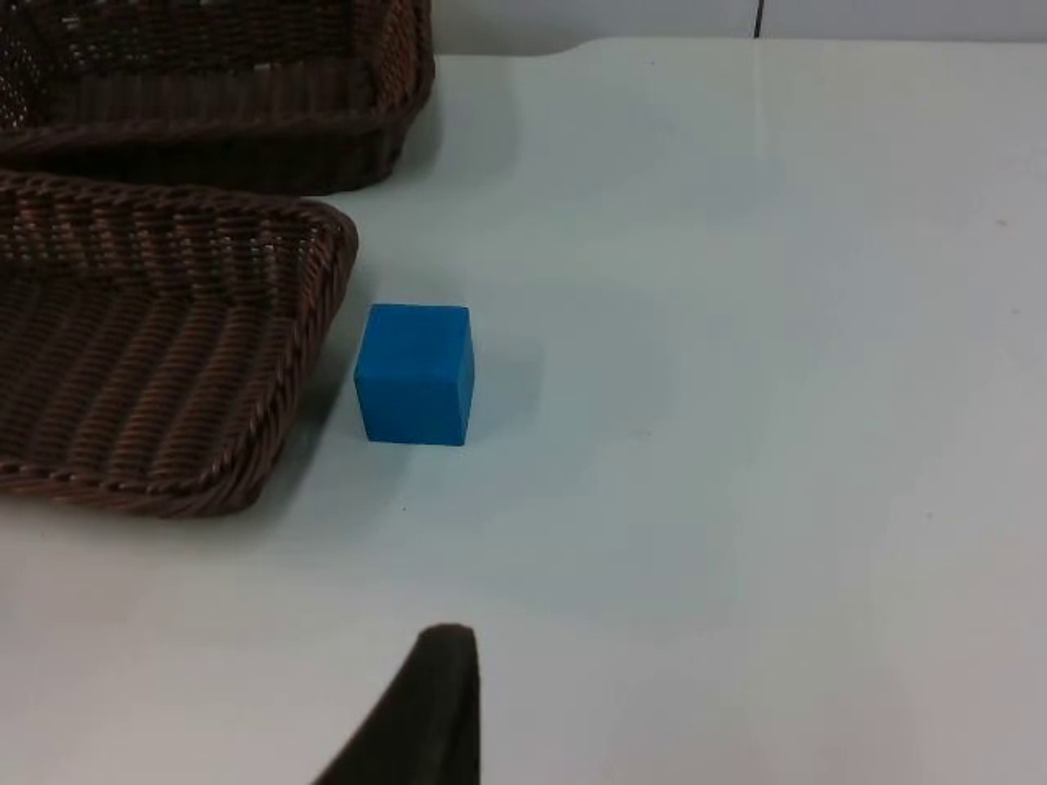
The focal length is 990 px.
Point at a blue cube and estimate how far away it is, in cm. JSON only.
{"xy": [416, 372], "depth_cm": 46.1}
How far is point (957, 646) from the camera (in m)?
0.42
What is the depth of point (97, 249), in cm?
54.9
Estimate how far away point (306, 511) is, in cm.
47.4
